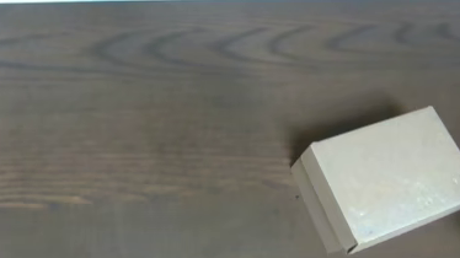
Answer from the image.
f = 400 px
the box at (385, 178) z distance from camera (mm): 509
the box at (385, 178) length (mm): 216
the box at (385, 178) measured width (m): 0.14
